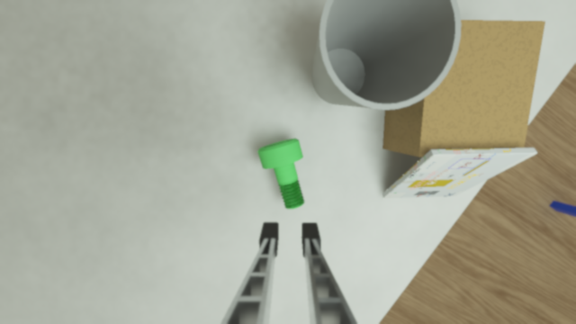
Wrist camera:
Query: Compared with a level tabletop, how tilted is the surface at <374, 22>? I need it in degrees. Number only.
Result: 83
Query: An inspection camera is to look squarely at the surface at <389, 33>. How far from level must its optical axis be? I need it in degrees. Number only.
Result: 7
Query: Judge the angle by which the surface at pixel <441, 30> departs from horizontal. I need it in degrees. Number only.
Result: 83
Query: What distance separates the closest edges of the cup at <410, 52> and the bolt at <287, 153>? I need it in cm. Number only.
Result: 4.1
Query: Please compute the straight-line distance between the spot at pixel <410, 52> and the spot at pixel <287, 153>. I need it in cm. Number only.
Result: 10.9
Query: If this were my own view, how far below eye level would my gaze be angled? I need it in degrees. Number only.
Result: 80
